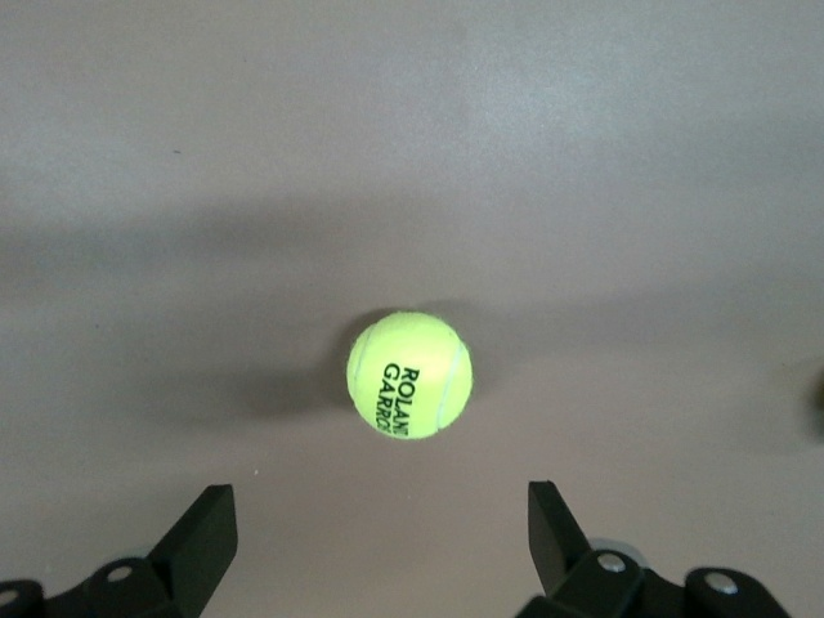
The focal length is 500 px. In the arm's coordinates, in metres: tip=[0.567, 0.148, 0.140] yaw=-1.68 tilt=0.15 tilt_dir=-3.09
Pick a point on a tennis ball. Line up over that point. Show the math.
Tennis ball: at (407, 367)
Going straight down, the gripper lands at: (386, 386)
Offset right in the image ≈ 0.010 m
Offset up in the image ≈ 0.009 m
Image right, in the arm's axes = (cos(yaw), sin(yaw)) = (cos(-1.68), sin(-1.68)) = (-0.109, -0.994)
Image up, in the arm's axes = (-sin(yaw), cos(yaw)) = (0.994, -0.109)
Move = offset right × image right + offset up × image up = 0.010 × (-0.109, -0.994) + 0.009 × (0.994, -0.109) = (0.008, -0.011) m
Target = tip + move = (0.567, 0.148) + (0.008, -0.011) = (0.575, 0.137) m
Distance to move = √(0.008² + (-0.011)²) = 0.014 m
Lined up before the move (within 0.02 m)? 0.014 < 0.02, so yes
